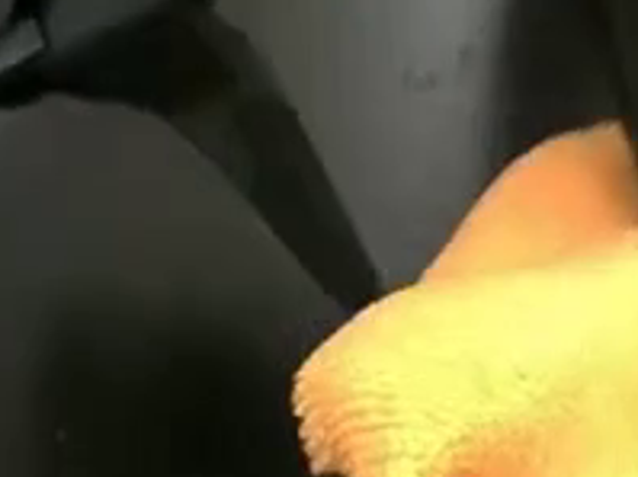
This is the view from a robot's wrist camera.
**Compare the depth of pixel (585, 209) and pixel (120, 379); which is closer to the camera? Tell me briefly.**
Closer: pixel (585, 209)

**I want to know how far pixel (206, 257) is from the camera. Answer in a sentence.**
That's 24.4 cm.

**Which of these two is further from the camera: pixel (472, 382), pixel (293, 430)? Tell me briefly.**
Pixel (293, 430), by depth.

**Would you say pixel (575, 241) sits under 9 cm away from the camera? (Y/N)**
N

